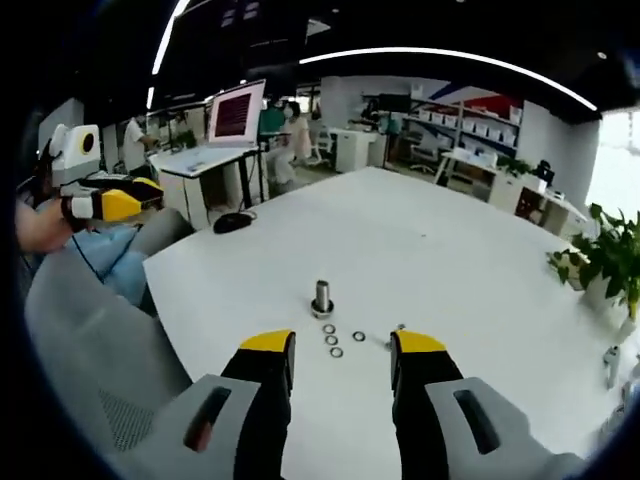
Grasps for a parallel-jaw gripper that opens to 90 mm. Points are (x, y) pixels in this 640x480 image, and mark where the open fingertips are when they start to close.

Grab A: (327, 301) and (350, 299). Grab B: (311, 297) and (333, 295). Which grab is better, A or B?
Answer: B

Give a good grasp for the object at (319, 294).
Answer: [[309, 297], [336, 299]]

